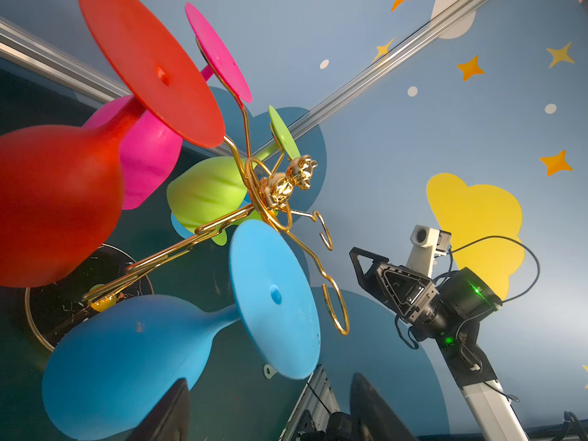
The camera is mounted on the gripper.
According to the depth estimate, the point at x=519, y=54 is 28 in from the camera.
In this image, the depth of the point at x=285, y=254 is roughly 6 in.
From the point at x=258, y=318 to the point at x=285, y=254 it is 2 in.
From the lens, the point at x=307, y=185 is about 8 in away.
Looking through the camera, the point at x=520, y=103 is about 28 in away.
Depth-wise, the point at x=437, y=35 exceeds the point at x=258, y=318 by 26 in.
